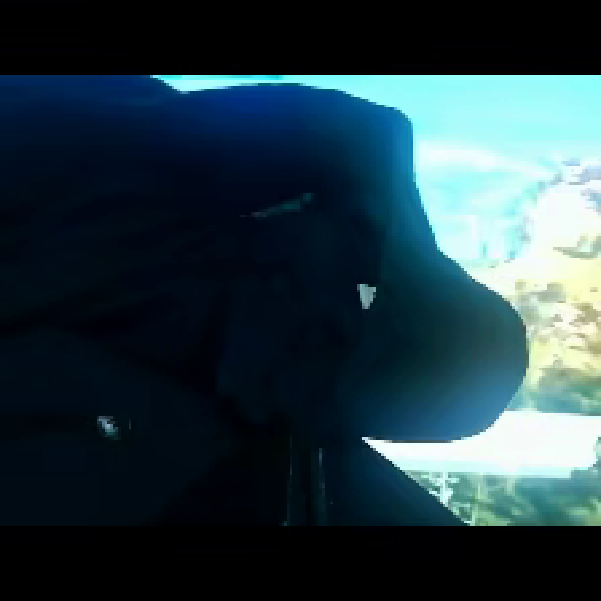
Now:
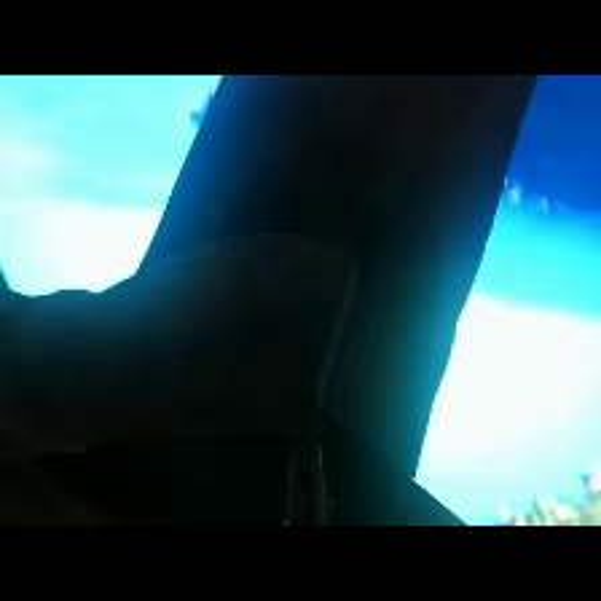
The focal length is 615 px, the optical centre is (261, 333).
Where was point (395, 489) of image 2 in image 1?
on the gripper
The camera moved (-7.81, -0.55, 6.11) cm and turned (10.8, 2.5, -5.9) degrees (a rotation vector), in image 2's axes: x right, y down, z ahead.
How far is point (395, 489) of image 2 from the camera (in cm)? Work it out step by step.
Same point in image 1: it moves with the camera, so can't triangulate
Estimated depth ~ 11.4 cm
